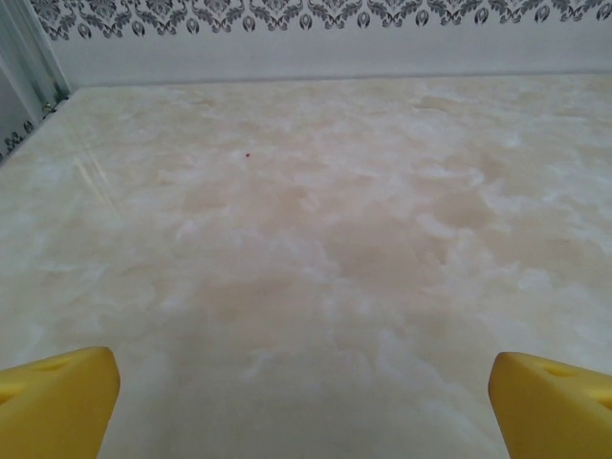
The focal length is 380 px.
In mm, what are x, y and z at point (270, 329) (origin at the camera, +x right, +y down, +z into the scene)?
(-15, 48, 188)

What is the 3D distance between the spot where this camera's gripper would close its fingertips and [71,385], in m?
0.051

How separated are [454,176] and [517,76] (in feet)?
0.624

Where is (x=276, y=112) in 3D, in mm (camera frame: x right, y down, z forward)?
(-21, -110, 343)

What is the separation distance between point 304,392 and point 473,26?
1.315 ft

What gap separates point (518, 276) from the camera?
0.203 m

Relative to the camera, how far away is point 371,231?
0.232 meters

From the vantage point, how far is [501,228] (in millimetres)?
229

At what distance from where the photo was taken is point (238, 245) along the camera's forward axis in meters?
0.229

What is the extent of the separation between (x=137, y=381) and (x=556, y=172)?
29.5 cm

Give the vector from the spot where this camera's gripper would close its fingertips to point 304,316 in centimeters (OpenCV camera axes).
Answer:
(0.2, 0.9, 9.9)

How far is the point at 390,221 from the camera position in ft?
0.781

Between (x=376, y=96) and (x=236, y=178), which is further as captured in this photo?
(x=376, y=96)

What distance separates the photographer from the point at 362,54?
40.6 centimetres

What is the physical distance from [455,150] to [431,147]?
0.71 inches

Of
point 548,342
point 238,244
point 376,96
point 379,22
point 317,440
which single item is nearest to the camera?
point 317,440

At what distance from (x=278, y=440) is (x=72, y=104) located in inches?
14.99

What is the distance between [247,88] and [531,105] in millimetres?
266

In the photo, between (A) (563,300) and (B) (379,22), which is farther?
(B) (379,22)

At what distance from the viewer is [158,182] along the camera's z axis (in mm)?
278

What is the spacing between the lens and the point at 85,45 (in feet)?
1.352

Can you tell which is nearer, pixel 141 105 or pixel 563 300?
pixel 563 300

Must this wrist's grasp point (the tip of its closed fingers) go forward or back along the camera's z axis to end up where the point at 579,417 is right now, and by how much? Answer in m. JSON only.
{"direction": "back", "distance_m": 0.028}

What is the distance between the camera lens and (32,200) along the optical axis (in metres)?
0.271

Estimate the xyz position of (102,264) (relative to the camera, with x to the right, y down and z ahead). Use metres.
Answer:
(-0.118, 0.019, 0.224)

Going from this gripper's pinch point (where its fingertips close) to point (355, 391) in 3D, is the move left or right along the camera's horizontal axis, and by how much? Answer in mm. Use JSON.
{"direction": "right", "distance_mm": 24}

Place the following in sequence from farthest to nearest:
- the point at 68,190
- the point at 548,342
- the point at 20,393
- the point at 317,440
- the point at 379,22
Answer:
the point at 379,22, the point at 68,190, the point at 548,342, the point at 317,440, the point at 20,393
